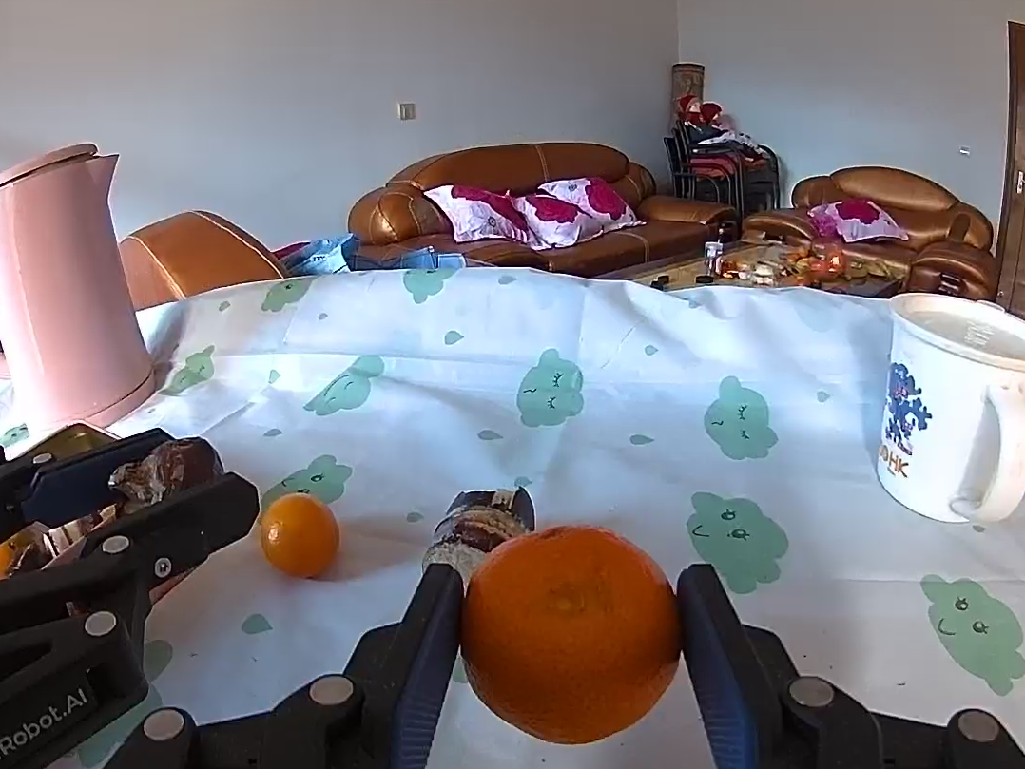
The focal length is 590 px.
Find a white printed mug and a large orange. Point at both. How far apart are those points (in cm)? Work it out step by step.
White printed mug: at (965, 418), depth ≈ 22.1 cm
Large orange: at (572, 666), depth ≈ 9.8 cm
Gap in the image plane ≈ 18.6 cm
Depth gap = 22.1 - 9.8 = 12.3 cm
Distance = √(gap in the image plane² + depth gap²) = √(18.6² + 12.3²) = 22.3 cm
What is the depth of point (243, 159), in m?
2.091
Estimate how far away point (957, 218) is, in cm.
275.0
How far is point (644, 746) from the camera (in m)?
0.161
